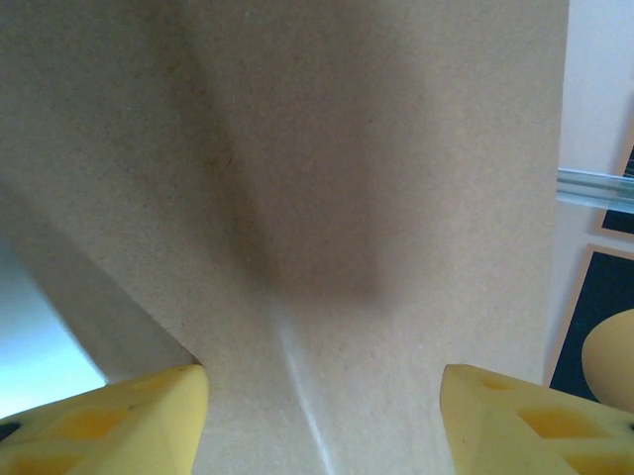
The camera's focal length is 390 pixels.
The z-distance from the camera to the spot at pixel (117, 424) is 6.6cm.
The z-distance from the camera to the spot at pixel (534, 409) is 7.0cm.
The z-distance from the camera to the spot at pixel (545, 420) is 7.1cm.
